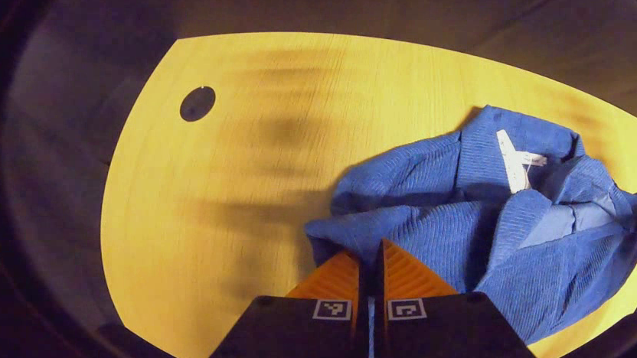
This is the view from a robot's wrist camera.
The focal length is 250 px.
### Along the viewing direction, how far away is point column 359, row 251 in mm? Leave out the unit.
129

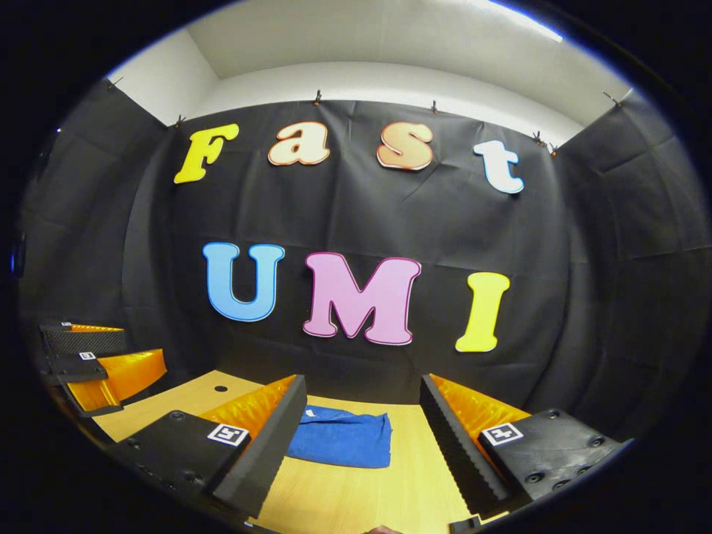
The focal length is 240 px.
### Along the viewing direction, how far away is point column 384, row 158 in mm? Leave out the unit.
735

